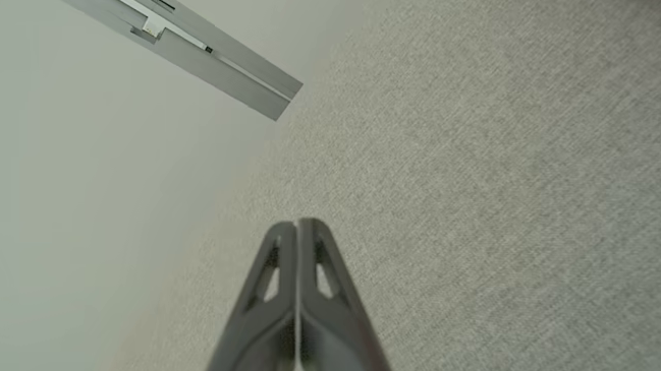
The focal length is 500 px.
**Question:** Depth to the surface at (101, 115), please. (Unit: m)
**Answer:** I'd estimate 0.713 m.

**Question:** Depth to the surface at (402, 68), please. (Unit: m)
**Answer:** I'd estimate 0.297 m.

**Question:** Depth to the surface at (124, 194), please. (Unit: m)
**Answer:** I'd estimate 0.803 m.

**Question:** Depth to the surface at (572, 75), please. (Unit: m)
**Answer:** I'd estimate 0.200 m.

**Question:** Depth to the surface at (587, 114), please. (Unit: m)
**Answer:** I'd estimate 0.188 m.

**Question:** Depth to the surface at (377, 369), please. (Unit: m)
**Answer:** I'd estimate 0.069 m.

